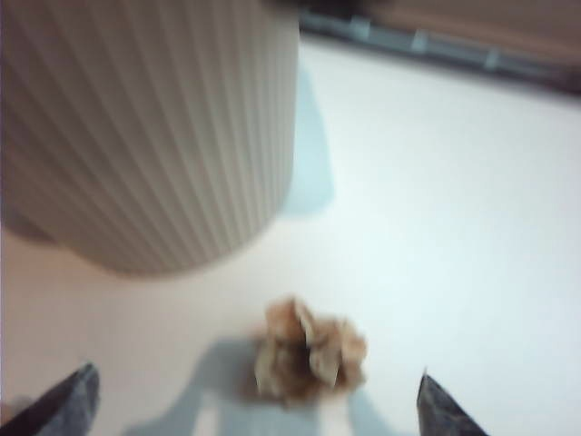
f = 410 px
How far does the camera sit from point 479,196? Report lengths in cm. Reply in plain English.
Point 479,196 has a depth from the camera of 31.8 cm.
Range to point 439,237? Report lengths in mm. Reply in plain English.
The distance from the camera to point 439,237 is 298 mm.
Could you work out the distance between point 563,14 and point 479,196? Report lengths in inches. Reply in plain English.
Between point 563,14 and point 479,196, the distance is 9.3 in.
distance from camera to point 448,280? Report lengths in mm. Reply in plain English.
The camera is separated from point 448,280 by 279 mm.
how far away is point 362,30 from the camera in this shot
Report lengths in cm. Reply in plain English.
The estimated depth of point 362,30 from the camera is 44.9 cm.
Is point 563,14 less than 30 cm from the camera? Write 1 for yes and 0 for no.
0
